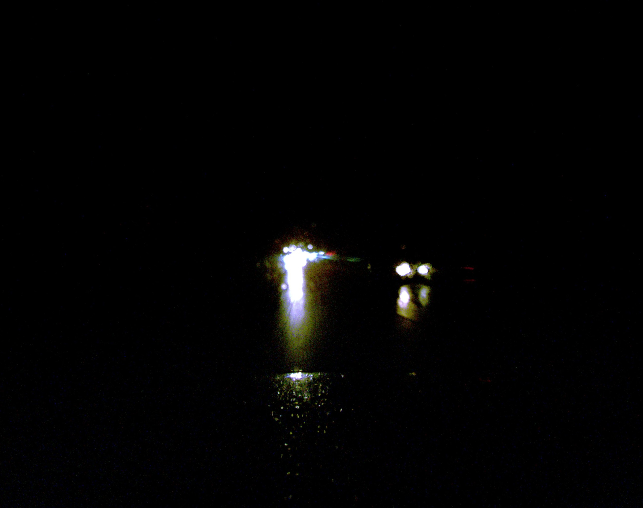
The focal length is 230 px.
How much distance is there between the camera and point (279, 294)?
31.8 ft

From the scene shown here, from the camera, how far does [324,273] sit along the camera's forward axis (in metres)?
18.2

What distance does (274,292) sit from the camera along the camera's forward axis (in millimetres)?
10295

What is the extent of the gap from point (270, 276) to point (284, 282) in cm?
364

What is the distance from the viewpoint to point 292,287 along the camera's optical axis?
1153 centimetres

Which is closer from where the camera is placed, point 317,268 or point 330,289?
point 330,289

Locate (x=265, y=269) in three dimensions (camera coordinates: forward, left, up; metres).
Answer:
(22.48, 5.74, -1.24)

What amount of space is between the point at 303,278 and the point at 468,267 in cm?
1229

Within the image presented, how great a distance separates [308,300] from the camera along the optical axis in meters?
8.31

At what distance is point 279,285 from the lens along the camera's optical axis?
40.2ft

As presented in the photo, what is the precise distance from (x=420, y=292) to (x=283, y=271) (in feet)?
46.2

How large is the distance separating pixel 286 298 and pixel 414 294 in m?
5.11

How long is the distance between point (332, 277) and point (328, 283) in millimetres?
2629

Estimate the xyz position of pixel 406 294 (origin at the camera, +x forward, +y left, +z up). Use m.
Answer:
(9.18, -3.40, -1.52)

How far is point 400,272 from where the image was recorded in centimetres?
1352

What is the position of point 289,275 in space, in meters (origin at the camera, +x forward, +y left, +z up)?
(17.46, 2.56, -1.47)

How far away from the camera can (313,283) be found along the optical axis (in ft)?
42.3

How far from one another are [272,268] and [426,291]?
15890mm

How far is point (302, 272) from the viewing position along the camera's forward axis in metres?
19.6
